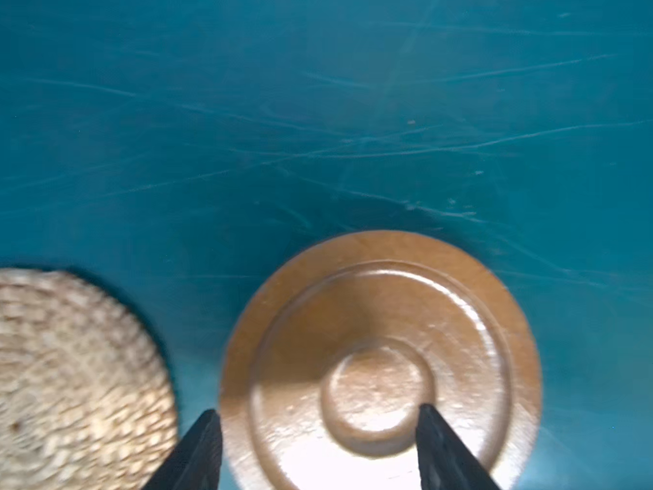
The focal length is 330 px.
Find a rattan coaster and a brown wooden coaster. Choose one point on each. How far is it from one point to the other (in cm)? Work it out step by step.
Rattan coaster: pixel (7, 382), depth ≈ 11.4 cm
Brown wooden coaster: pixel (381, 316), depth ≈ 11.0 cm
Gap across the image ≈ 13.2 cm
Depth gap = 11.4 − 11.0 = 0.4 cm
Distance = √(gap across the image² + depth gap²) = √(13.2² + 0.4²) = 13.2 cm
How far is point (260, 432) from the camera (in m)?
0.112
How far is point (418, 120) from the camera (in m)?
0.115
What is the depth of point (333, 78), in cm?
11.3
